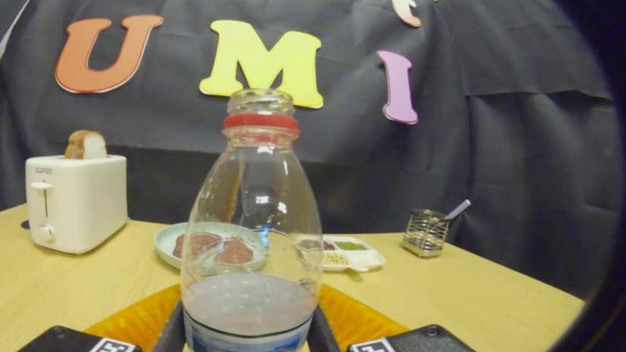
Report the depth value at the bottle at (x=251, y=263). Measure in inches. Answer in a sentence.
The bottle at (x=251, y=263) appears at a camera distance of 3.2 inches.
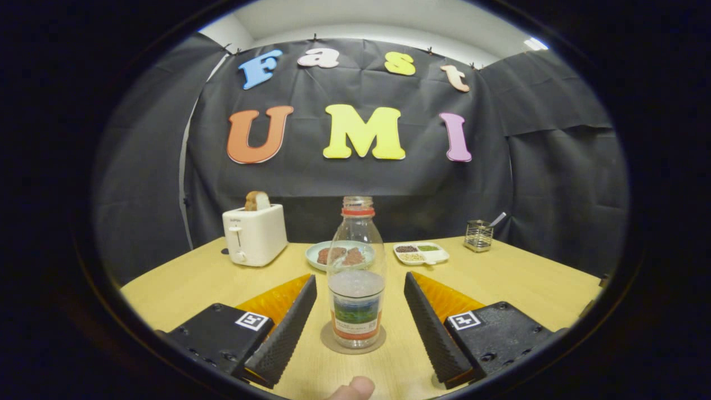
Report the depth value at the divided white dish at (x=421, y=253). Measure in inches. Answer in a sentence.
The divided white dish at (x=421, y=253) appears at a camera distance of 19.9 inches.
